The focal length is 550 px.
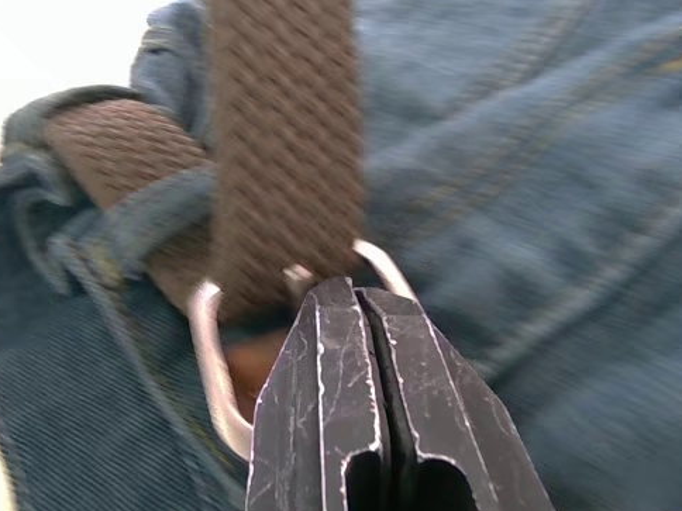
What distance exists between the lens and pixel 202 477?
10.4 centimetres

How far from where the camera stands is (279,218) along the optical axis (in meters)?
0.10

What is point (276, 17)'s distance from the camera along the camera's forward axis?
91 mm

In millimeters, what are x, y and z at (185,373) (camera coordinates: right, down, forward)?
(-31, 24, 111)

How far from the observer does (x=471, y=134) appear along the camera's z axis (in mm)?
133

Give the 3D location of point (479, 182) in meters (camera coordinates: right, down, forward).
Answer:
(0.030, -0.016, 0.123)

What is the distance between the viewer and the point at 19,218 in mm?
147

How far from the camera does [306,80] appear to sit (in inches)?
3.66

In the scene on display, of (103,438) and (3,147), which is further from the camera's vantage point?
(3,147)

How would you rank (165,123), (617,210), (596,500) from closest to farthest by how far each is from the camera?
(596,500) < (617,210) < (165,123)

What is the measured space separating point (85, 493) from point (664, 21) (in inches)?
6.80

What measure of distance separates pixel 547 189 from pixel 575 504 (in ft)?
0.20

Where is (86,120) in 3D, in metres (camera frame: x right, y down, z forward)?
(-0.065, -0.035, 0.139)

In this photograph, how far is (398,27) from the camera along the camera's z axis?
7.12 inches

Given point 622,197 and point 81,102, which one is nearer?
point 622,197

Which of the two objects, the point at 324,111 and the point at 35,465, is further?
the point at 35,465

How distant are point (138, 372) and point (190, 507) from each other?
30 mm

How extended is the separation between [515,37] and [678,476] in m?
0.12

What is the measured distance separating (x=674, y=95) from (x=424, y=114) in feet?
0.19

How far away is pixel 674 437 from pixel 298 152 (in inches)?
2.92

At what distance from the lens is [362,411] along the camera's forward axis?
0.06 metres

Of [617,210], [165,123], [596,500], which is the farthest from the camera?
[165,123]

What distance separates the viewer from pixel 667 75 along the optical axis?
128 millimetres
